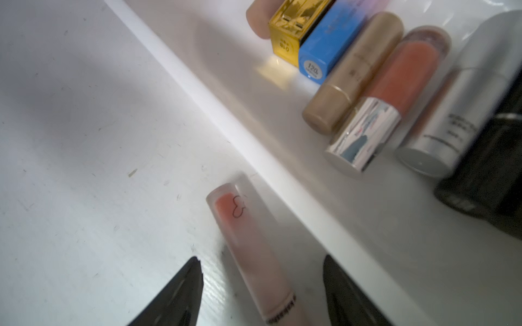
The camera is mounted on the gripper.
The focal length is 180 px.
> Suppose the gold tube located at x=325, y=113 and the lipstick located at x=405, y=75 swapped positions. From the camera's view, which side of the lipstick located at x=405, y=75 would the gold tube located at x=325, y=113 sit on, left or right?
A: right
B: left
A
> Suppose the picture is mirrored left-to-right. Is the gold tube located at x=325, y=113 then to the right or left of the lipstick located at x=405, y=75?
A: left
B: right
B
